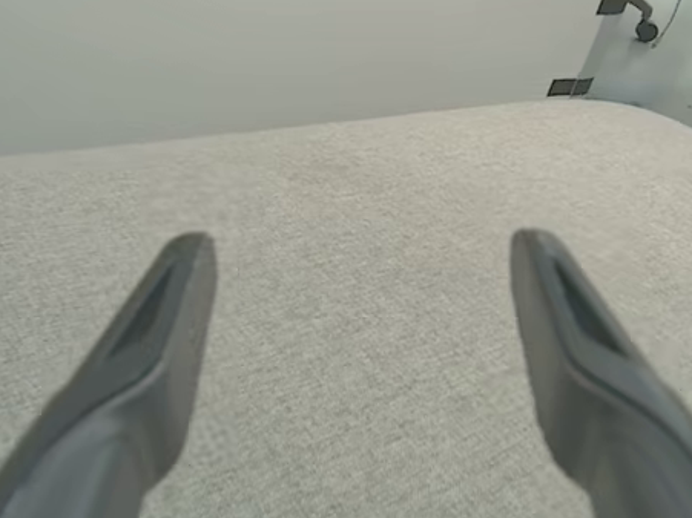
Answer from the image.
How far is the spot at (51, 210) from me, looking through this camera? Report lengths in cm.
28.6 centimetres
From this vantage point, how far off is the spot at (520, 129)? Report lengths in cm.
48.4 centimetres
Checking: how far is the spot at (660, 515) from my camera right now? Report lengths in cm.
6.7 centimetres
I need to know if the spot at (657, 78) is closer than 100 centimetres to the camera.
nope
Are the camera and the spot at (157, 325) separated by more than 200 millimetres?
nope
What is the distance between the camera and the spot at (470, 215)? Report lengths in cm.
35.1 centimetres
